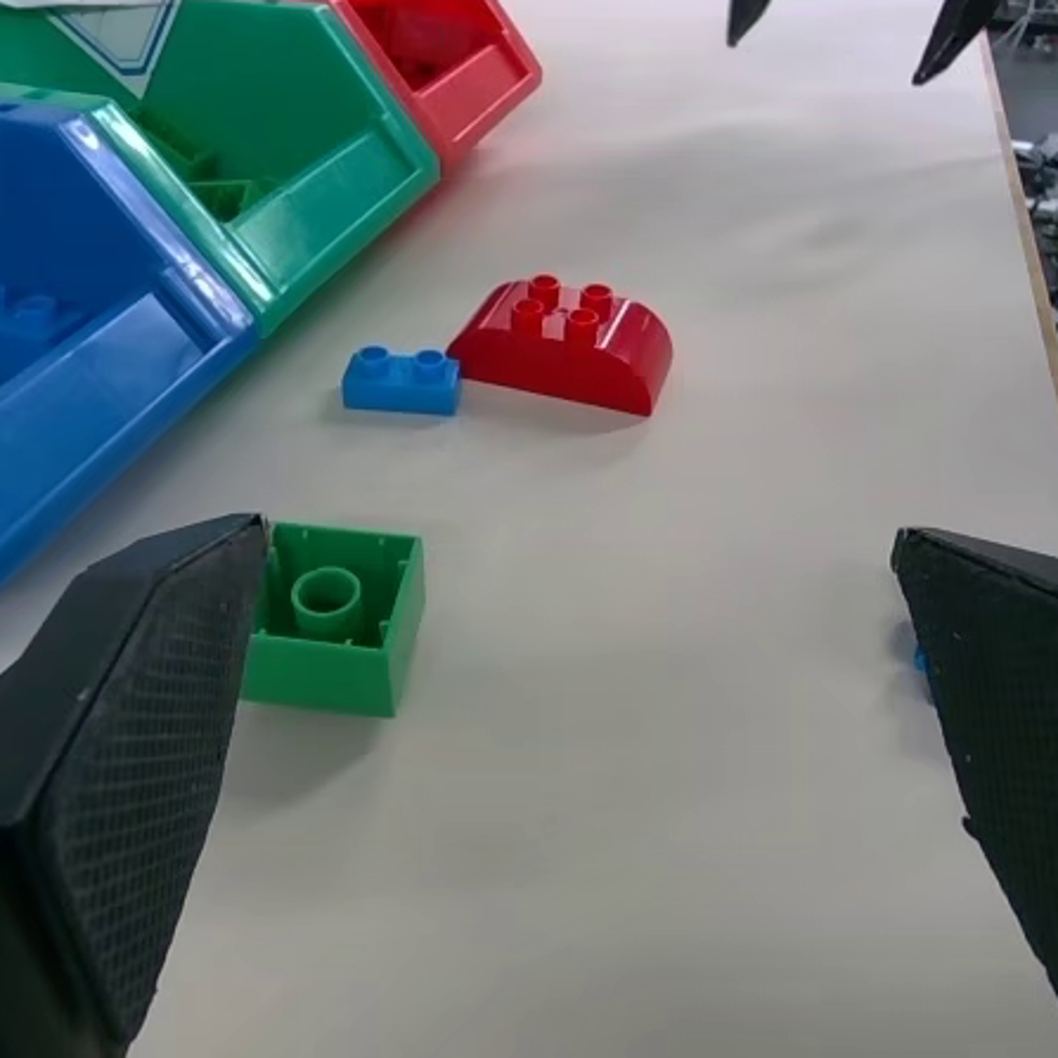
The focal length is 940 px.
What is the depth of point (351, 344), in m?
0.282
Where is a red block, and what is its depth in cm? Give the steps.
Position in the image: (581, 346)
Edges: (471, 319), (670, 360)
Size in pixels = √((670 - 471)² + (360 - 319)²) = 203 px
Real size ≈ 5.7 cm
Depth = focal length · real size / size in pixels = 940 · 5.7 / 203 = 26.4 cm
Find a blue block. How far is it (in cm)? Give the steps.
Position in the image: (382, 382)
Edges: (344, 375), (458, 384)
Size in pixels = √((458 - 344)² + (384 - 375)²) = 114 px
Real size ≈ 3.1 cm
Depth = focal length · real size / size in pixels = 940 · 3.1 / 114 = 25.6 cm
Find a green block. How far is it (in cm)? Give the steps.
Position in the image: (344, 590)
Edges: (325, 708), (347, 531)
Size in pixels = √((347 - 325)² + (708 - 531)²) = 178 px
Real size ≈ 3.4 cm
Depth = focal length · real size / size in pixels = 940 · 3.4 / 178 = 18.0 cm
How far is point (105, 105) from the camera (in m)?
0.228
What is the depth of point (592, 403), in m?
0.258
